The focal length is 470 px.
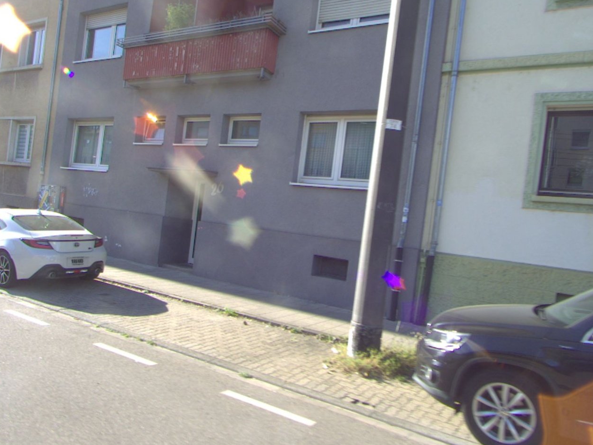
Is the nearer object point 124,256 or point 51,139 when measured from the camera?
point 124,256

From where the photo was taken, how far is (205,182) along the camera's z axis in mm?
11306

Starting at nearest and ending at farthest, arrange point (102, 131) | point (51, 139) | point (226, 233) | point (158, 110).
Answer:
point (226, 233) → point (158, 110) → point (102, 131) → point (51, 139)

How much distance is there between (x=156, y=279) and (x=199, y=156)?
3.07 meters

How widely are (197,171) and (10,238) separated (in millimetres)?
4049

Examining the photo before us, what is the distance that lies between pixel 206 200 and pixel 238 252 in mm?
1580

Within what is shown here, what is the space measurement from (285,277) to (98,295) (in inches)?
142

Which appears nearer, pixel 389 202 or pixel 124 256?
pixel 389 202

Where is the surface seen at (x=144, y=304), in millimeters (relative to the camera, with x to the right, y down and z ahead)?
(-2618, 1355, 7954)

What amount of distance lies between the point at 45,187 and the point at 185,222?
5524mm

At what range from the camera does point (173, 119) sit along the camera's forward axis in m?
11.9

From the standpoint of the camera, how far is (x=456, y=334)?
4173mm

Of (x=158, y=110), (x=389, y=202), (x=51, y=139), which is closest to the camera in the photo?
(x=389, y=202)

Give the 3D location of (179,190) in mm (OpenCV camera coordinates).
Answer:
(-3058, -810, 12256)

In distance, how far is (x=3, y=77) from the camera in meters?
16.8

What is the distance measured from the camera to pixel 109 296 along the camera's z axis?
8.31 metres

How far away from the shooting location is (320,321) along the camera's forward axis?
773 centimetres

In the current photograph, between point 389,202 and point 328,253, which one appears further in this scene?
point 328,253

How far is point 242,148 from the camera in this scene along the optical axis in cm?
1069

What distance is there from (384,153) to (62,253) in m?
5.93

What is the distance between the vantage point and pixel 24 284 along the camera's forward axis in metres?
8.75

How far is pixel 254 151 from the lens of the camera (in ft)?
34.4

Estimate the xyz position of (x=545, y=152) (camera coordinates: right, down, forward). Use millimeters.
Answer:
(4109, -1110, 7707)
